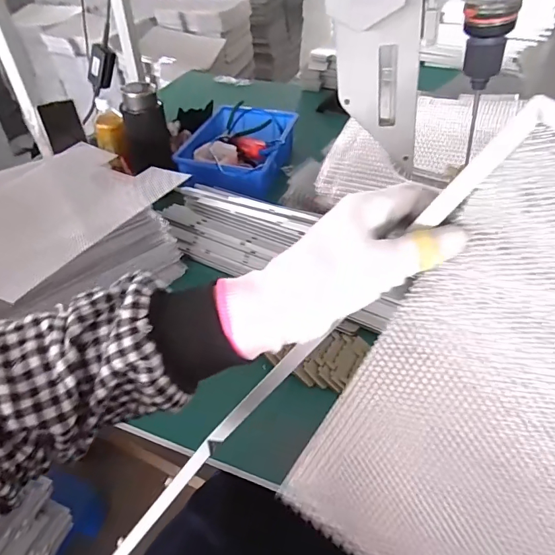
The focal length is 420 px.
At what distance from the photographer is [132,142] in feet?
2.886

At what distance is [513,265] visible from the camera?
0.866 ft

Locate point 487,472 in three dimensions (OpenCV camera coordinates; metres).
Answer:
(0.146, 0.136, 0.293)

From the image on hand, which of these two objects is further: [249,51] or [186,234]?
[249,51]

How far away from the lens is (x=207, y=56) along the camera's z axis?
5.726ft

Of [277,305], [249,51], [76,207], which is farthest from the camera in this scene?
[249,51]

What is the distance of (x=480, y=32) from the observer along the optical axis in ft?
1.008

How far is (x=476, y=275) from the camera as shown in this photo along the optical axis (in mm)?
272

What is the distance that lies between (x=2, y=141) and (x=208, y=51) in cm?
114.6

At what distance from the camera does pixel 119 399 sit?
0.253 m

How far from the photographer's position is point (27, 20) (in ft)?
5.681

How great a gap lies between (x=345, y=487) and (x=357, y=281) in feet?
0.633

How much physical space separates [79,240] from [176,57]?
1.373 m

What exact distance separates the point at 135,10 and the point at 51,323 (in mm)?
2077

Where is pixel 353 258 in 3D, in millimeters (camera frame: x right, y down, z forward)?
(43, -11, 240)

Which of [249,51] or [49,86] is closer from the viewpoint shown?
[49,86]

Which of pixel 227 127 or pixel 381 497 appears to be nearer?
pixel 381 497

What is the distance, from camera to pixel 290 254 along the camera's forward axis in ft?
0.806

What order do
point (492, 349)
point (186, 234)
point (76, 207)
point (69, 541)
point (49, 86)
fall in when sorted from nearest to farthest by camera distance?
point (492, 349), point (76, 207), point (186, 234), point (69, 541), point (49, 86)

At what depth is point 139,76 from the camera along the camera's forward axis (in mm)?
1071

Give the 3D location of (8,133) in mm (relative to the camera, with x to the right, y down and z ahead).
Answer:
(-1350, -721, 2122)

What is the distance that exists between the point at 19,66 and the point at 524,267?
91.4 centimetres

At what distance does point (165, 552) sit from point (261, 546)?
13.4 cm
